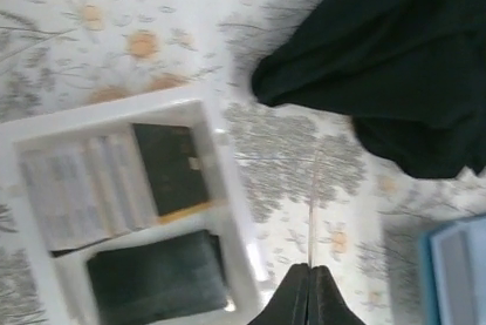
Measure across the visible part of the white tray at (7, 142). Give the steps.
Actual size ≈ 11.6 cm
Opposite edges: (31, 263), (243, 201)
Size in the image = sqrt((243 - 31)^2 + (263 - 201)^2) = 221 px
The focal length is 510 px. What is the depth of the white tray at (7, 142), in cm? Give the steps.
Depth = focal length * actual size / size in the image = 510 * 11.6 / 221 = 26.8 cm
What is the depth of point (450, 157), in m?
0.354
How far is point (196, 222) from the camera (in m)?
0.360
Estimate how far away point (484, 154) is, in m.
0.384
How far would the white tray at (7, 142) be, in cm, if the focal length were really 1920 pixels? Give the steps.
Depth = focal length * actual size / size in the image = 1920 * 11.6 / 221 = 100.8 cm
